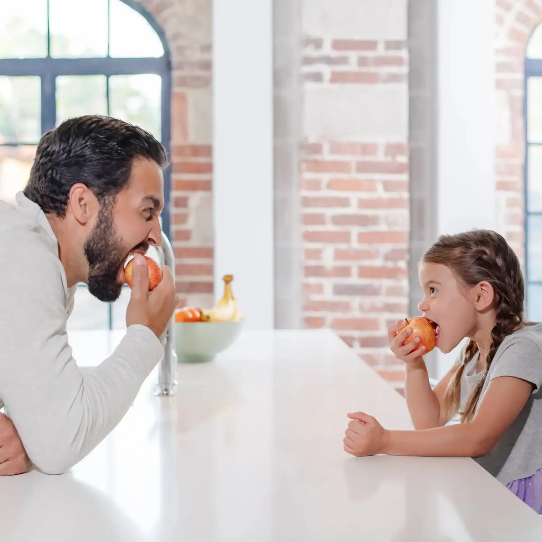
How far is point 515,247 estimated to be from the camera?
12.3 ft

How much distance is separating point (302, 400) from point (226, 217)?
188 centimetres

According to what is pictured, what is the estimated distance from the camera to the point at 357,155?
319 centimetres

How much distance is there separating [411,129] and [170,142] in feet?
4.14

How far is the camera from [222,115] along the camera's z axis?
3.11 meters

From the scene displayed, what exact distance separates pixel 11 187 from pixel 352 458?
3178 millimetres

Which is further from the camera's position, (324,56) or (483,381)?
(324,56)

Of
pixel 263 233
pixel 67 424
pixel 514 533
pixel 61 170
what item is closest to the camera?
pixel 514 533

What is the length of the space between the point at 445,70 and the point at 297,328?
1.37 m

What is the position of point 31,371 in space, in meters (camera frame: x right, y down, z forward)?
(-0.30, 0.12, 0.85)

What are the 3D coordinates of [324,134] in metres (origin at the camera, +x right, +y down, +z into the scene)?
(0.25, -0.63, 3.18)

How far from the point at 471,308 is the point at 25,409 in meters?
0.88

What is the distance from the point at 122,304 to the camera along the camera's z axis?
3.76m

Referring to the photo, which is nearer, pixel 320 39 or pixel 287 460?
pixel 287 460

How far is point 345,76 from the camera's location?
3.19m

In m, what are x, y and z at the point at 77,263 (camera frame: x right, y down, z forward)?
(-0.31, -0.01, 1.10)

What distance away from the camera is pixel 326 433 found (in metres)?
1.08

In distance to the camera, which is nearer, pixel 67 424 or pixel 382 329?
pixel 67 424

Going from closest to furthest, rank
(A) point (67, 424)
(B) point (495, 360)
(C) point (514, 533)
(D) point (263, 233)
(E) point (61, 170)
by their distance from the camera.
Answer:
1. (C) point (514, 533)
2. (A) point (67, 424)
3. (E) point (61, 170)
4. (B) point (495, 360)
5. (D) point (263, 233)

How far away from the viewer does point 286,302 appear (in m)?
3.24

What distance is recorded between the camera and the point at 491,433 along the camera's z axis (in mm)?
1086

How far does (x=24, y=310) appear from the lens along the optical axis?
864 mm

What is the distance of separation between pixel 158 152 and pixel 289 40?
7.43ft
